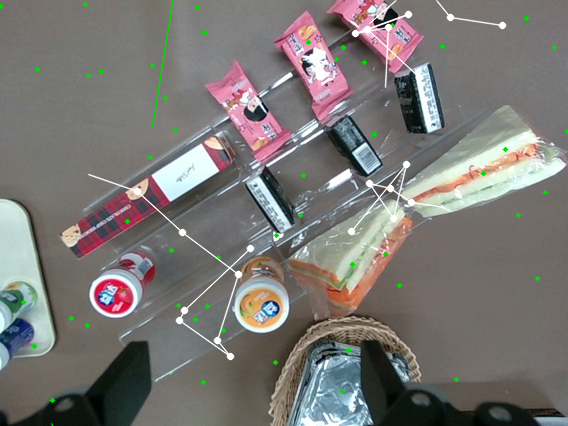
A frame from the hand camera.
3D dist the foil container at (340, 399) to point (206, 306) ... 26.2 centimeters
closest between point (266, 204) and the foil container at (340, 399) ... Point (266, 204)
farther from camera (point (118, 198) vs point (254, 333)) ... Point (254, 333)
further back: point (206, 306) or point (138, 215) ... Point (206, 306)
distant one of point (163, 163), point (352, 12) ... Point (163, 163)
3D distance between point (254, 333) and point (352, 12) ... 50.4 centimeters
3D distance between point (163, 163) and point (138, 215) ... 12.3 centimeters
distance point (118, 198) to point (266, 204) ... 18.5 centimeters
